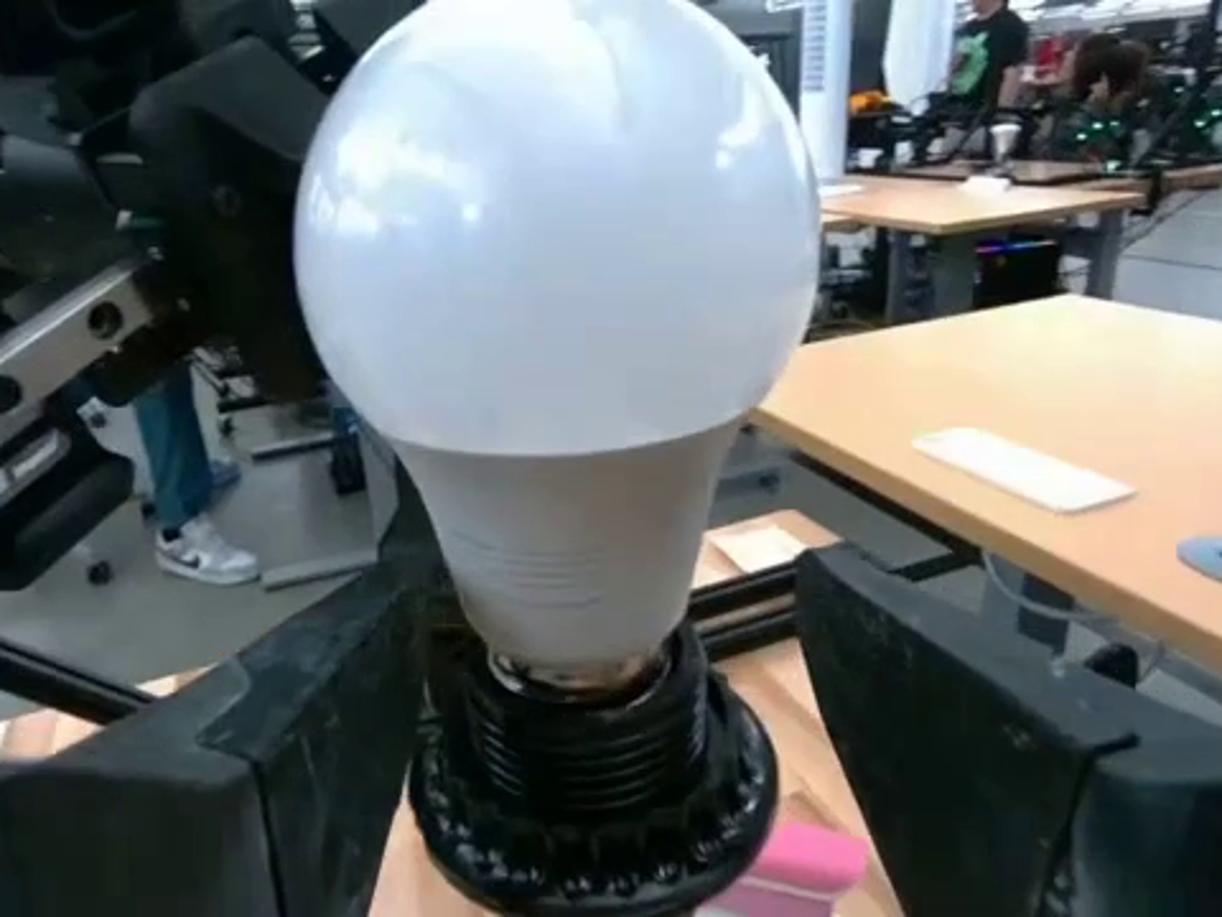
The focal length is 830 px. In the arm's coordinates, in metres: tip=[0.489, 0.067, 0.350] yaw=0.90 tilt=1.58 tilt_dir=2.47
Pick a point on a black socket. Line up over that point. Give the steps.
Black socket: at (584, 739)
Going straight down, the gripper lands at: (630, 683)
Gap right in the picture: about -0.007 m
Gap up in the picture: about -0.006 m
Picture right, in the arm's axes = (cos(yaw), sin(yaw)) = (cos(0.90), sin(0.90)) = (0.622, 0.783)
Picture up, in the arm's axes = (-sin(yaw), cos(yaw)) = (-0.783, 0.622)
Move = gap right * picture right + gap up * picture up = -0.007 * (0.622, 0.783) + (-0.006) * (-0.783, 0.622) = (0.000, -0.009) m
New position = tip + move = (0.489, 0.067) + (0.000, -0.009) = (0.489, 0.058) m
Length of the move = sqrt(0.000^2 + (-0.009)^2) = 0.009 m
Lined up to begin with (within 0.02 m)? 0.009 < 0.02, so yes
